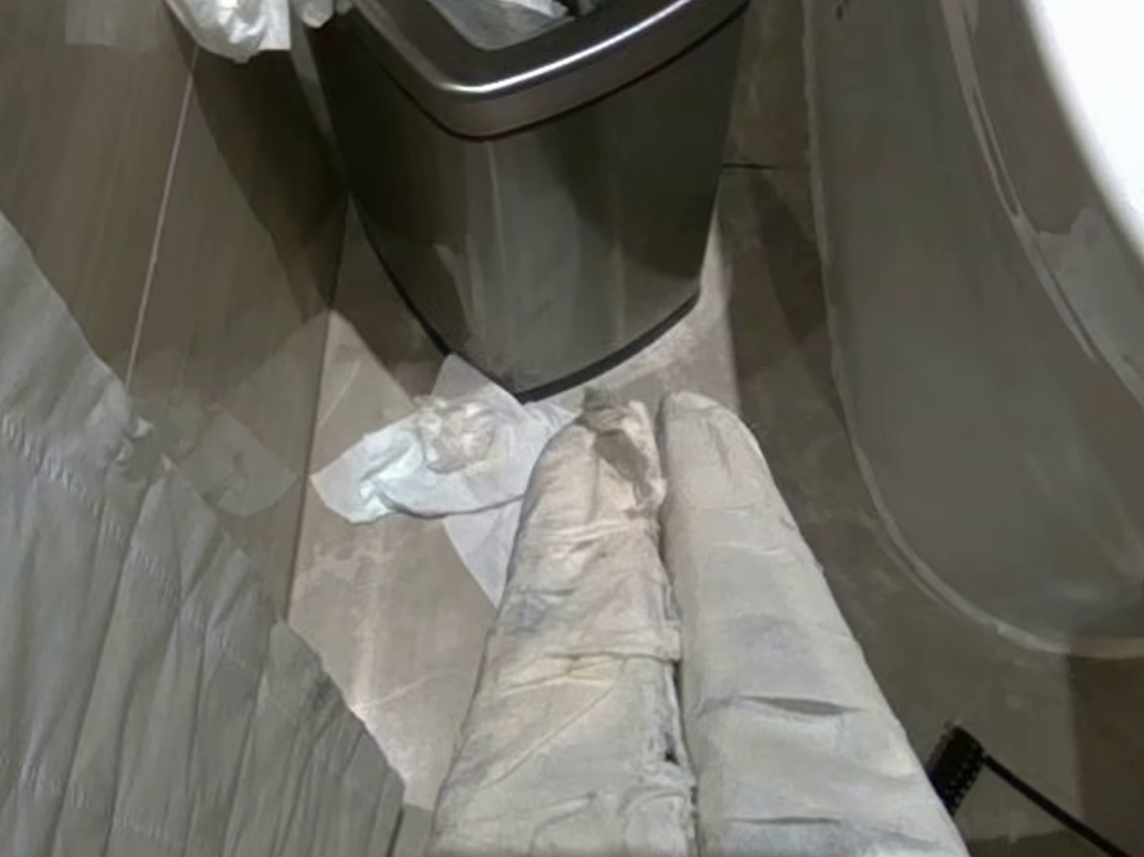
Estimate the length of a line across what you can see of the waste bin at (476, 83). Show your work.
Real span ≈ 20.8 cm
Opposite edges: (313, 54), (726, 129)
Apparent span = √((726 - 313)² + (129 - 54)²) = 420 px
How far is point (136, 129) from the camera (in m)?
0.493
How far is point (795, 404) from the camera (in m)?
0.793
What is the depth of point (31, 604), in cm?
22.4
